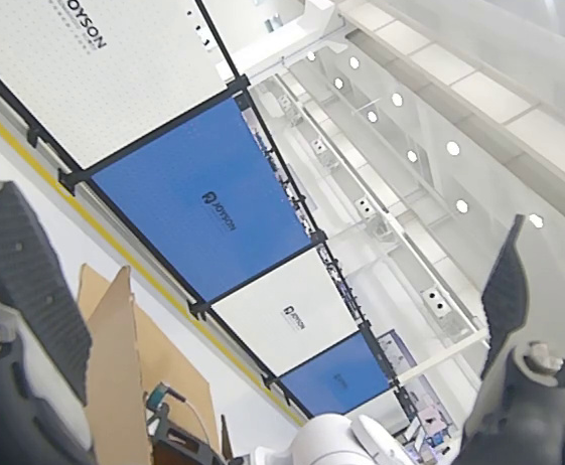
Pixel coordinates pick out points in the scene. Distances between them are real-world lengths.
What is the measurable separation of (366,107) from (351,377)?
6.389 meters

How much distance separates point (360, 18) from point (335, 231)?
4.315m

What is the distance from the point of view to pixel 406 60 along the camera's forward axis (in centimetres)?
887.8

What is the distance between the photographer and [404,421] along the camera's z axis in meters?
6.373

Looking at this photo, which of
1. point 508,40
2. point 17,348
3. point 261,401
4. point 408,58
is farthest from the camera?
point 408,58

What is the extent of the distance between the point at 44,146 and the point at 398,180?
8093 mm

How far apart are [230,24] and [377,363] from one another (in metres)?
7.714

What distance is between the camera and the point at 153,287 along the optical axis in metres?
3.217

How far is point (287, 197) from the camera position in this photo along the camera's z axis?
334.3 centimetres

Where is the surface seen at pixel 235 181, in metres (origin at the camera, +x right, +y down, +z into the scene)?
(-0.303, -0.333, 3.115)

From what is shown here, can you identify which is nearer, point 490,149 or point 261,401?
point 261,401

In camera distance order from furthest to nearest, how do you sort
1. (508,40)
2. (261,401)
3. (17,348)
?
(508,40) > (261,401) > (17,348)

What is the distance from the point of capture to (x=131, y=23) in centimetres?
226.3

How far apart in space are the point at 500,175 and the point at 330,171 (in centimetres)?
306.2

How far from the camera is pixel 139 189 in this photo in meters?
2.925

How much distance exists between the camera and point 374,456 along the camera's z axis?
42.3cm

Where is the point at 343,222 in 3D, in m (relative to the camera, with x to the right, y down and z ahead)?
(1.180, -0.192, 9.254)

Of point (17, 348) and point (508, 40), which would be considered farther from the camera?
point (508, 40)

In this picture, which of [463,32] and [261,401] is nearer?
[261,401]

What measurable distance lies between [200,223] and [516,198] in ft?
22.709

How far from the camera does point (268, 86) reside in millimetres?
10224

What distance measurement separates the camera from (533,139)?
24.126ft

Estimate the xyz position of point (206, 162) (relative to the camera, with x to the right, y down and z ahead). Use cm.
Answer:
(-46.2, -43.4, 294.0)
